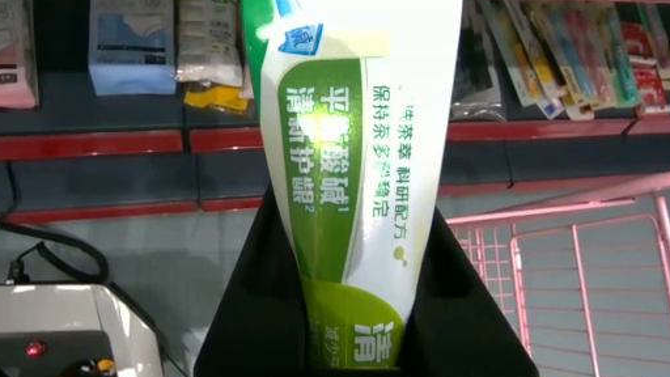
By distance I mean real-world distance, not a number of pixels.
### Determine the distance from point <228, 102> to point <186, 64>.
approximately 0.086 meters

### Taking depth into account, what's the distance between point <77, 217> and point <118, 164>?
approximately 0.165 meters

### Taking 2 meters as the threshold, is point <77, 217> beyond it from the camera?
no

